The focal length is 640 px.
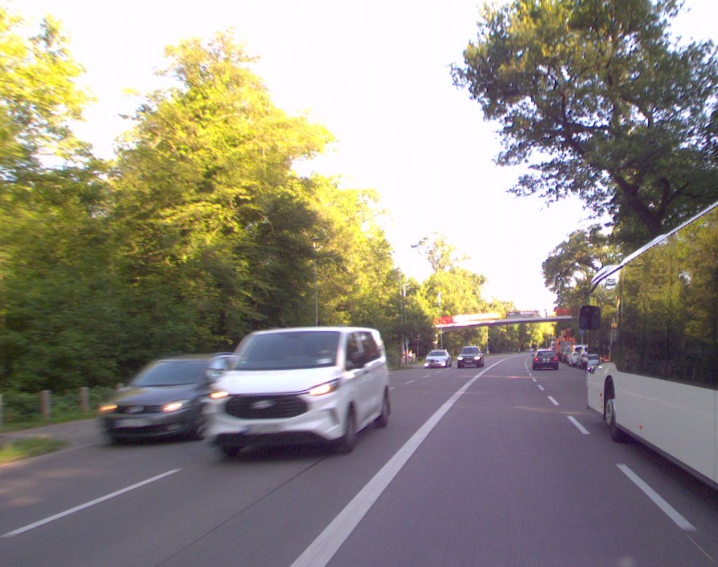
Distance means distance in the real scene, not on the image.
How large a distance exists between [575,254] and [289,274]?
41260mm

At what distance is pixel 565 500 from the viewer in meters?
6.02

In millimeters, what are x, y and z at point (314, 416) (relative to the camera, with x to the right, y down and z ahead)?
(-604, 1997, 9829)

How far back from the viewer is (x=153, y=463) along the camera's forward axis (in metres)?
9.81

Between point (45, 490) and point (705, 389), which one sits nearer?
point (705, 389)

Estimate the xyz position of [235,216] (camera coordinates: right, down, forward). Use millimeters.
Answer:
(-5272, -2885, 31447)

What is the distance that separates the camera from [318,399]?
9717mm

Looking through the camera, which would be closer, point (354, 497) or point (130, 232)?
point (354, 497)

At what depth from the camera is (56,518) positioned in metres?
6.60

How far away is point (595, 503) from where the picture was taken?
5740 millimetres

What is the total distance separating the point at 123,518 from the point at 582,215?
71.4 ft

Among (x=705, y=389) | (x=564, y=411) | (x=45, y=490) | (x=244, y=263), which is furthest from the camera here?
(x=244, y=263)

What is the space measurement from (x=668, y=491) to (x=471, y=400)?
40.6 feet

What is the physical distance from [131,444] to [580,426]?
8.22 metres

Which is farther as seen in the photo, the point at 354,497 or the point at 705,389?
the point at 354,497

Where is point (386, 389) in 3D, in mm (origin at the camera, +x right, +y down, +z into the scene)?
(632, 2124, 12802)

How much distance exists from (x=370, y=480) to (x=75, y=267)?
86.8 ft

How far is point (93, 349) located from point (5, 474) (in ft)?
46.1

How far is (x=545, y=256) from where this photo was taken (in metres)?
71.7

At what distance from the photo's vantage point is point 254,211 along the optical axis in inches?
1279

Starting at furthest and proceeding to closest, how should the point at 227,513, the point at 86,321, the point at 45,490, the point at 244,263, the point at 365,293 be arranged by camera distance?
the point at 365,293
the point at 244,263
the point at 86,321
the point at 45,490
the point at 227,513

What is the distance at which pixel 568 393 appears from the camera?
1985 centimetres

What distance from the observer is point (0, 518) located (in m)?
6.81
